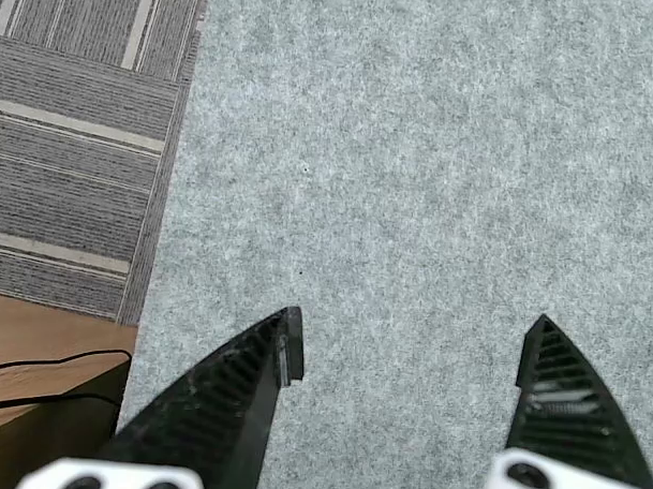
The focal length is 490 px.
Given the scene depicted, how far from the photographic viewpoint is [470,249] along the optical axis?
24.3 centimetres

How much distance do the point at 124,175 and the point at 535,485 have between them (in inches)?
38.53

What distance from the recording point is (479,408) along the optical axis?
236 millimetres

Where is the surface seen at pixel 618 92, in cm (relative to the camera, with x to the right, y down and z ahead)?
(15.4, -8.0, 26.0)

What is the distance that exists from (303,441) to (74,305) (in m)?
0.828

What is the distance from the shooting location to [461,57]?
25.0 centimetres

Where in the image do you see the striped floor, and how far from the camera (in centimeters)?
(75, 150), 93.4 centimeters

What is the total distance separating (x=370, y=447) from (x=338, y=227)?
0.341ft

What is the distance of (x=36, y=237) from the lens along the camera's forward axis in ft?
3.005

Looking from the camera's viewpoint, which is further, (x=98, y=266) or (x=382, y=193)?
(x=98, y=266)

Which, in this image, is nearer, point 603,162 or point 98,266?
point 603,162

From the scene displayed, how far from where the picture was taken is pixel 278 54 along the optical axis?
239 millimetres

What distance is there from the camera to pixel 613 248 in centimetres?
25.4

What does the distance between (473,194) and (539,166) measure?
0.039 meters

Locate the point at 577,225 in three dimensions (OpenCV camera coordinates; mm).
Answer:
(128, -10, 252)

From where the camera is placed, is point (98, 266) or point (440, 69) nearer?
point (440, 69)

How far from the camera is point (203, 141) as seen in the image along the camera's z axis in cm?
23.3

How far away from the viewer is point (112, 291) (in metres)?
0.923
